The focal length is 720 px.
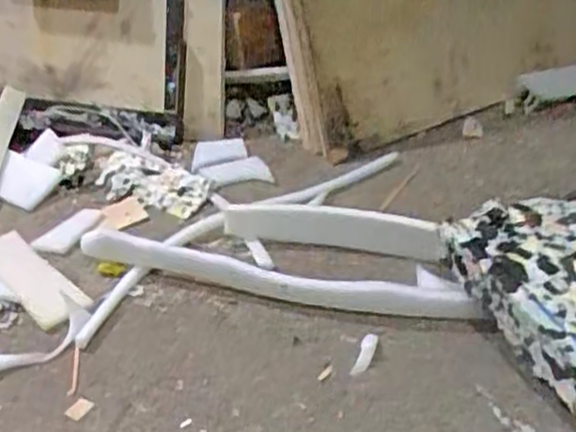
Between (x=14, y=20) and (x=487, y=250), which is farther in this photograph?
(x=14, y=20)

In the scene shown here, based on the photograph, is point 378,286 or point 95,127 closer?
point 378,286

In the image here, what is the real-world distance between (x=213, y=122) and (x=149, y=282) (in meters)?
0.362

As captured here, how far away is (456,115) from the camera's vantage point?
1.067 m

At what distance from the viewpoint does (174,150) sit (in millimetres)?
1014

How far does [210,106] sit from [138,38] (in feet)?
0.491

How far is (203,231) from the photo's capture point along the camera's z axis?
84.0cm

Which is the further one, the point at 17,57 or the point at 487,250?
the point at 17,57

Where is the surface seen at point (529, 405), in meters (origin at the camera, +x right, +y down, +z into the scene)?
(0.184, 0.145, 0.561)

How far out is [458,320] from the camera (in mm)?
656

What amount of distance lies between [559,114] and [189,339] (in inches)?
27.47

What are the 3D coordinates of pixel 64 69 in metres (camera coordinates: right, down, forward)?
(-0.327, -0.214, 1.039)

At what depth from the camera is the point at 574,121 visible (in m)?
1.073

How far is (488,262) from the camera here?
23.62 inches

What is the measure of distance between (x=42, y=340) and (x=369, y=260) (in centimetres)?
34.5

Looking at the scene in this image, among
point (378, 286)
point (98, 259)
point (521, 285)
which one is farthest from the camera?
point (98, 259)

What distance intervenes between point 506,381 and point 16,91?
0.810 m

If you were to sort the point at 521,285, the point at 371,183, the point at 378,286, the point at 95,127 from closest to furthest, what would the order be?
the point at 521,285, the point at 378,286, the point at 371,183, the point at 95,127

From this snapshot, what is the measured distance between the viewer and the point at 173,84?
97.8 centimetres

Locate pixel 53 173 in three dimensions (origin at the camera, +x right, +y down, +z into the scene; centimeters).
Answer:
(-31.7, -5.8, 96.0)

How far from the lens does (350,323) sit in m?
0.678

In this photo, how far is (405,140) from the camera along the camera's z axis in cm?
98.2

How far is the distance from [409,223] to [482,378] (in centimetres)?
18.7
